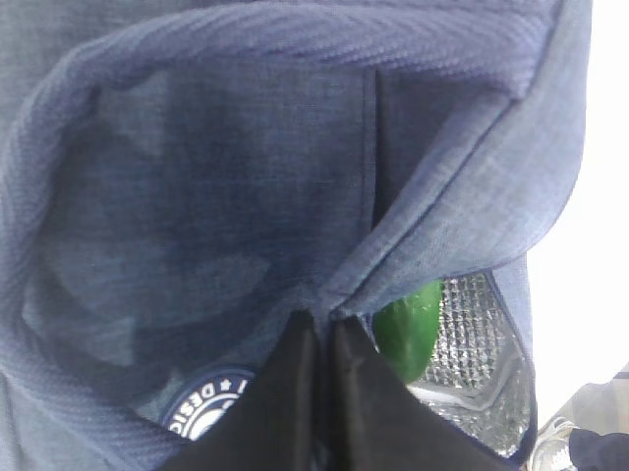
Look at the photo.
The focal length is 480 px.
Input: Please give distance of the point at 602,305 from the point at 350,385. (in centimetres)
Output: 47.5
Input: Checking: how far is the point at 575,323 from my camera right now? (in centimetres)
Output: 44.4
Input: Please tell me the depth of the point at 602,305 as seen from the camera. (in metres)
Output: 0.471
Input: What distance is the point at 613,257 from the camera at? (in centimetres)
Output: 48.0
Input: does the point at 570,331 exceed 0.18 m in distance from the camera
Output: Yes
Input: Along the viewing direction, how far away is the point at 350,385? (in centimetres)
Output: 8.5
